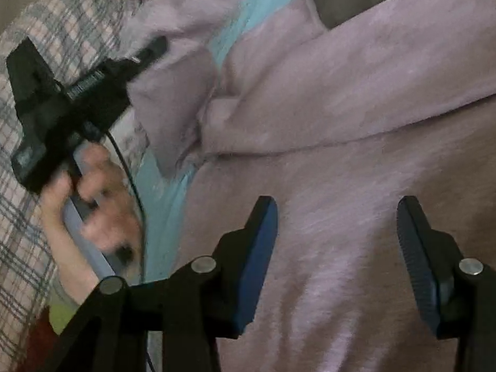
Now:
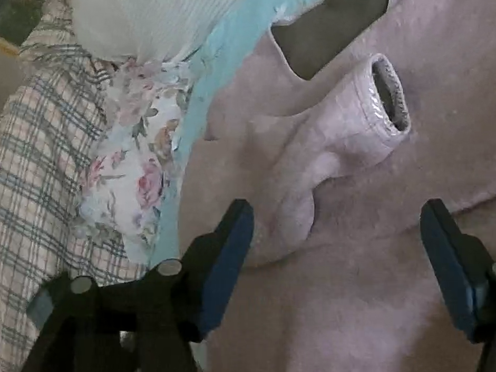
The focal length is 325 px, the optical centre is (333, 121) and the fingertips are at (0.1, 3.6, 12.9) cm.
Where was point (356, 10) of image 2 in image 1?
out of view
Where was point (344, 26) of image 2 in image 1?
out of view
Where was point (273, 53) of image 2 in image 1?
[304, 8]
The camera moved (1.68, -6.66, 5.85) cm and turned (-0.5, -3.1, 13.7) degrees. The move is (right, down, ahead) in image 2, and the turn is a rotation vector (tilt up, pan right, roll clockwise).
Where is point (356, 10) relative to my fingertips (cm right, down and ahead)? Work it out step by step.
Match in image 1: out of view, so can't triangulate
Depth by eye ≈ 27.0 cm
Right of the camera ≈ 2.0 cm
Down from the camera ≈ -9.7 cm
From the fingertips = (right, down, depth) - fingertips = (2.0, -9.7, 27.0) - (0.1, 3.6, 12.9) = (1.9, -13.3, 14.1) cm
If I closed now, would that point be between the fingertips? no
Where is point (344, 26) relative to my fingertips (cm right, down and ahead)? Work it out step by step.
Match in image 1: out of view, so can't triangulate
Depth by eye ≈ 27.8 cm
Right of the camera ≈ 1.0 cm
Down from the camera ≈ -8.4 cm
From the fingertips = (right, down, depth) - fingertips = (1.0, -8.4, 27.8) - (0.1, 3.6, 12.9) = (0.9, -12.0, 14.9) cm
If I closed now, would that point be between the fingertips? no
